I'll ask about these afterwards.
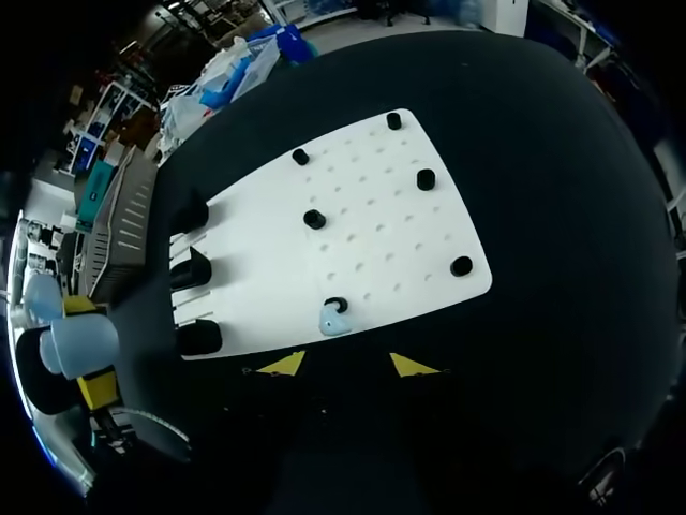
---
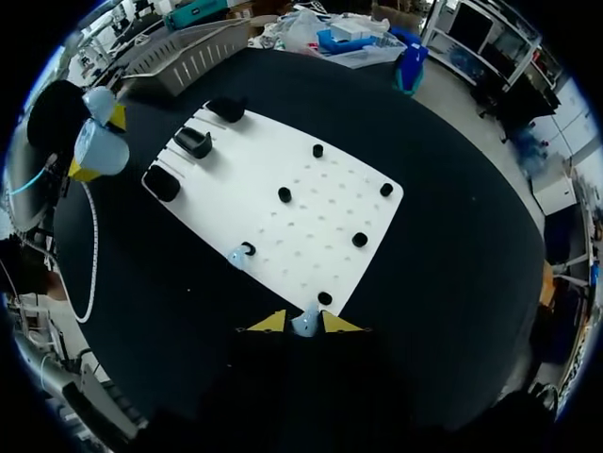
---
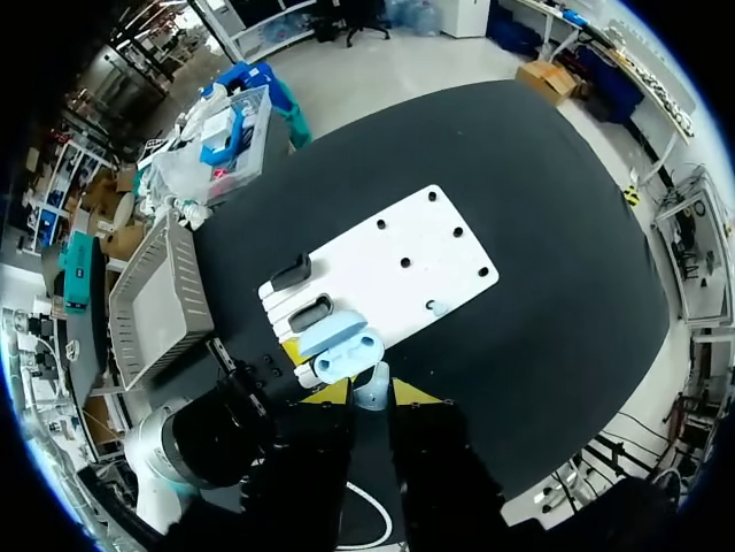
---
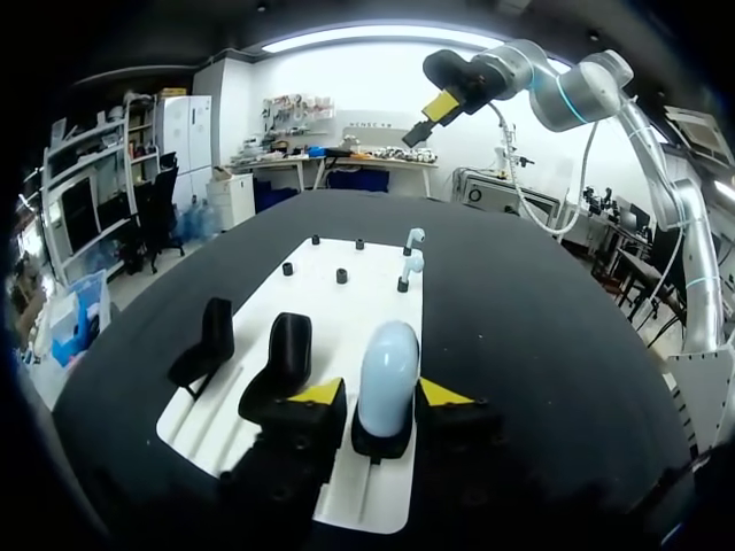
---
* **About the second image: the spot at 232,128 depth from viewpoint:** 20.9cm
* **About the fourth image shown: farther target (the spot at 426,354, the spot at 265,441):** the spot at 426,354
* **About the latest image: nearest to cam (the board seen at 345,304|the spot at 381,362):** the spot at 381,362
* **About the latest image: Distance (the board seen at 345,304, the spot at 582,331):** 26.8cm
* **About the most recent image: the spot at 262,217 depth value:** 43.4cm
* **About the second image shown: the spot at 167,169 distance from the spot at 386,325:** 31.4cm
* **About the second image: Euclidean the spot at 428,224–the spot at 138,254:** 35.3cm
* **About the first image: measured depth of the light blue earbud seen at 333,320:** 11.2cm
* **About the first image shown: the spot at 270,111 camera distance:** 21.0cm
